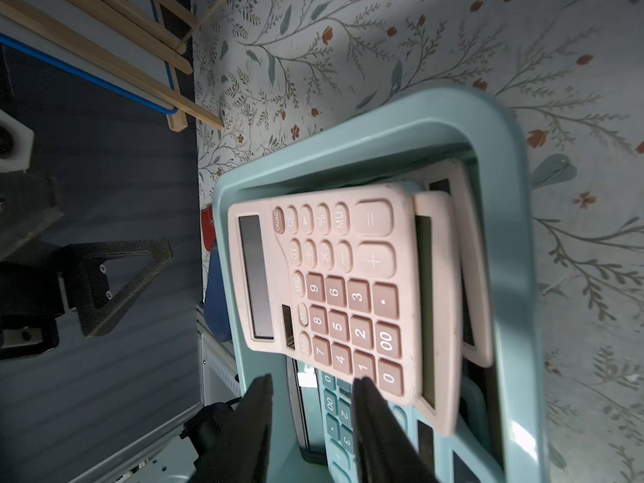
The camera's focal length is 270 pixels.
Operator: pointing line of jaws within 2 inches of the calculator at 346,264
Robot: yes
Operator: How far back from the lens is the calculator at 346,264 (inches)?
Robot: about 6.2 inches
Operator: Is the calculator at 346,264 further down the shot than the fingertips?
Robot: no
